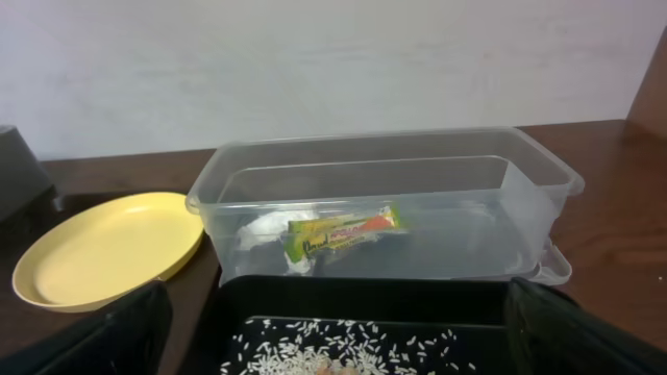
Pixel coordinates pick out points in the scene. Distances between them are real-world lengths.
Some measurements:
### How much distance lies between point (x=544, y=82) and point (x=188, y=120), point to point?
Close to 0.615 m.

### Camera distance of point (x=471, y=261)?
Estimated at 0.314 m.

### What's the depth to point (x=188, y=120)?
0.590 m.

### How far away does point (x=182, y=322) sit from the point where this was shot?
Depth: 0.287 m.

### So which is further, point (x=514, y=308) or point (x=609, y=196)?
That would be point (x=609, y=196).

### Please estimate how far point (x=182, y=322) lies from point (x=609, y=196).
It comes to 0.491 m.

